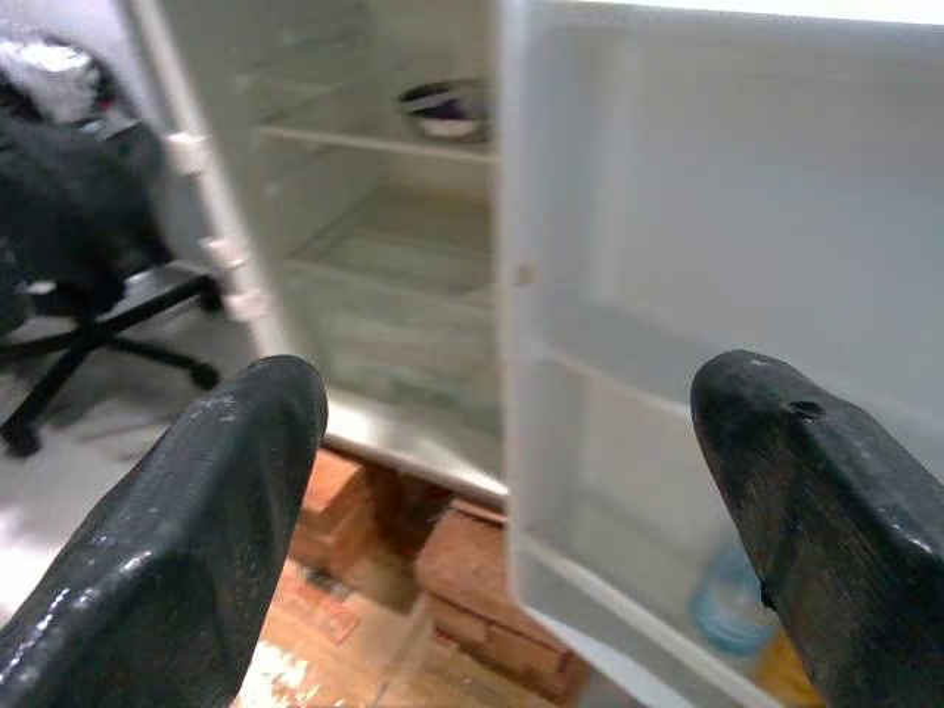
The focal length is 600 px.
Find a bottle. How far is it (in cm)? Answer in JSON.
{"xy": [732, 618], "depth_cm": 45.1}
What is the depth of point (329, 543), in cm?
88.9
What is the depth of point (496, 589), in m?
0.750
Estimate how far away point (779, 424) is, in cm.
7.6
